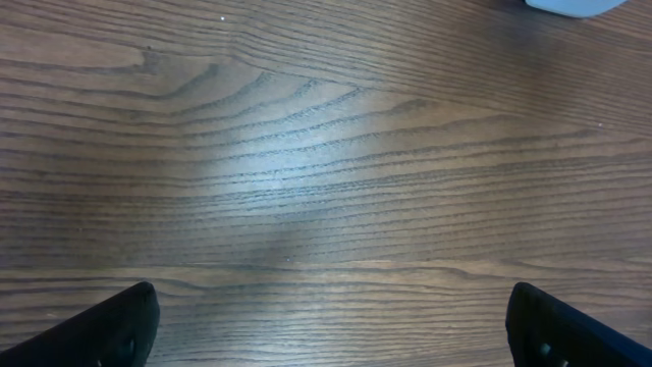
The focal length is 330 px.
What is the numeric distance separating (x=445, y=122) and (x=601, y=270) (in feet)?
0.726

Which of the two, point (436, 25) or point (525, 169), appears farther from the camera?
point (525, 169)

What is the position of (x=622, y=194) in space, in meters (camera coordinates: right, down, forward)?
(0.287, 0.009, 0.317)

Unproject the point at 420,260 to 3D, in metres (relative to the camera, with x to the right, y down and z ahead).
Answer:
(0.069, 0.056, 0.246)

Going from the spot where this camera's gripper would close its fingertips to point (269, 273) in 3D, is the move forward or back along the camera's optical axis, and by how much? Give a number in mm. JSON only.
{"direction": "forward", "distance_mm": 116}

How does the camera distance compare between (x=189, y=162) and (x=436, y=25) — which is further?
(x=436, y=25)

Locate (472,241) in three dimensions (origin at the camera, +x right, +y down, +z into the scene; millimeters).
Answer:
(115, 45, 261)

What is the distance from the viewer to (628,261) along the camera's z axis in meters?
0.322

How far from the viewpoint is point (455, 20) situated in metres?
0.250

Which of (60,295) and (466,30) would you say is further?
(466,30)

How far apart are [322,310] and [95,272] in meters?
0.136

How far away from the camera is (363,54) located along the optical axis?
0.227m

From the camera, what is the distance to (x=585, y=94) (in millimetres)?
297

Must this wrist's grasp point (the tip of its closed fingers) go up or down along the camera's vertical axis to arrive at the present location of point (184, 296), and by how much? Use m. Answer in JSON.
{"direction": "down", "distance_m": 0.032}

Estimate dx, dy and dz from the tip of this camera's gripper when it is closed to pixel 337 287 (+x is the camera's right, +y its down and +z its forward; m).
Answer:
(0.008, 0.037, 0.130)

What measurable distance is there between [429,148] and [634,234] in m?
0.252

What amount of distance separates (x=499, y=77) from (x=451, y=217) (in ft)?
0.394

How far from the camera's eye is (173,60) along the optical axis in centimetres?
19.0

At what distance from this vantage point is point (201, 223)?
197 millimetres

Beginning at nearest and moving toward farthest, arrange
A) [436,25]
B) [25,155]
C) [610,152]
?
[25,155], [436,25], [610,152]

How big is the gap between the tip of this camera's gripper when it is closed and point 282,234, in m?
0.121

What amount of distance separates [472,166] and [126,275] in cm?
24.7

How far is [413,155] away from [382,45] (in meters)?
0.081

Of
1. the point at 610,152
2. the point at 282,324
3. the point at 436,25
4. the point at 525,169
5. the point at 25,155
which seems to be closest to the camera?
the point at 25,155

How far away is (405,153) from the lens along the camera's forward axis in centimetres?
23.9

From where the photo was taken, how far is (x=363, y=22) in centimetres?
22.6

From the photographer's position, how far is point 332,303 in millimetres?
225
